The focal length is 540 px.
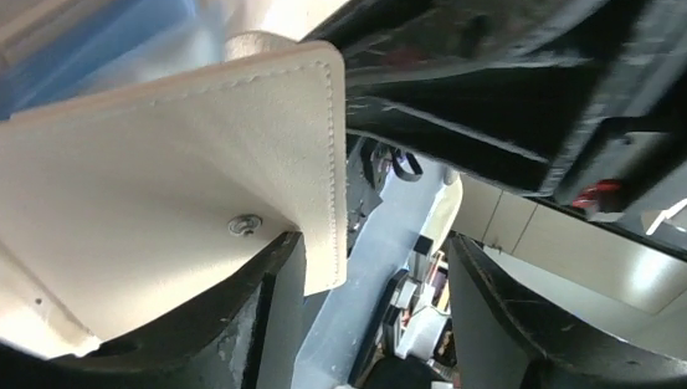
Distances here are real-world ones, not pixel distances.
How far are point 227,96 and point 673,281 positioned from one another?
4520 millimetres

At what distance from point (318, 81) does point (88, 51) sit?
6.0 cm

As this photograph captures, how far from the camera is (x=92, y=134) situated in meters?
0.10

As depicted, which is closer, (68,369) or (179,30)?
(68,369)

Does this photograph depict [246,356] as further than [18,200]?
No

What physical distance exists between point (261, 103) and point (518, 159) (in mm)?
69

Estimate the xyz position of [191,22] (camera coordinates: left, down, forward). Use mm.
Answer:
(44, -50, 158)

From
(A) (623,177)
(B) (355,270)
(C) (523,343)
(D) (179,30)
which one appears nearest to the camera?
(C) (523,343)

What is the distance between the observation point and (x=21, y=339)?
0.15 metres

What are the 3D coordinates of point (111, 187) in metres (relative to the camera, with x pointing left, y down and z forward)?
(0.049, -0.002, 0.116)

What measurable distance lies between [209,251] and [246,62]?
6.1 cm

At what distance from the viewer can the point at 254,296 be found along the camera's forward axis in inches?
3.89

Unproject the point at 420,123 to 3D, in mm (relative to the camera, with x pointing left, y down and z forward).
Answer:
(-21, -20, 147)

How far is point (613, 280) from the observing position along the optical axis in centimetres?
403.7

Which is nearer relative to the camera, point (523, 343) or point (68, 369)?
point (68, 369)

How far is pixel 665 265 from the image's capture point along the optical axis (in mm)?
3819

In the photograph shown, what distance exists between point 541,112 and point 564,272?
446.5cm

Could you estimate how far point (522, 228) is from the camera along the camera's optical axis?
4.24m

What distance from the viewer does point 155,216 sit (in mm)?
127

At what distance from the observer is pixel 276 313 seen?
0.359ft

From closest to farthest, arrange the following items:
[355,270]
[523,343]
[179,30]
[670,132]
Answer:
[523,343]
[670,132]
[179,30]
[355,270]

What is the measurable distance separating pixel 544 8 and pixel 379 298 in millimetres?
698

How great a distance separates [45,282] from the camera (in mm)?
138
